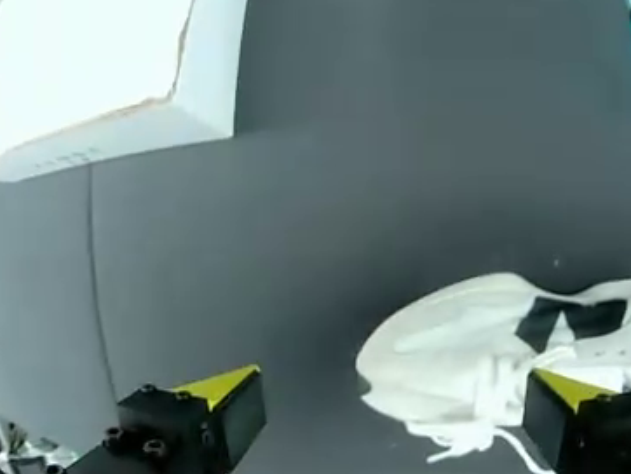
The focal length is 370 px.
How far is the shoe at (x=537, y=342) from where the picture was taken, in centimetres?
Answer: 19.7
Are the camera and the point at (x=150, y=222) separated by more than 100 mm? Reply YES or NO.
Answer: YES.
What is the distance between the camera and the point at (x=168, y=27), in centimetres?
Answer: 21.4
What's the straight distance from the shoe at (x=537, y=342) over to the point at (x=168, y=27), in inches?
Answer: 12.9
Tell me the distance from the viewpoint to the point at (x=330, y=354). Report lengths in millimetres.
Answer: 300
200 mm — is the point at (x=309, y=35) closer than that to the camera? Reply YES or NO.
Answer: NO.
